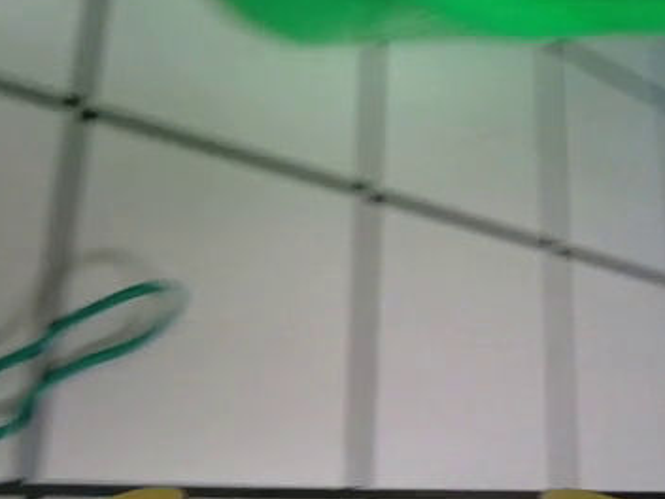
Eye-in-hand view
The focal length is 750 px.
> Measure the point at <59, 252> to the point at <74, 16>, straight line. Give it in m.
About 0.068 m, straight-line.
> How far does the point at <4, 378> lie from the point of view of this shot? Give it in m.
0.181 m, roughly.
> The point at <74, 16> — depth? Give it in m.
0.210 m, roughly.
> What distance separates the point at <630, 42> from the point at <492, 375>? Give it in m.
~0.207 m
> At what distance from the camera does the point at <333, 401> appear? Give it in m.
About 0.233 m from the camera.
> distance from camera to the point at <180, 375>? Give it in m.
About 0.206 m from the camera.
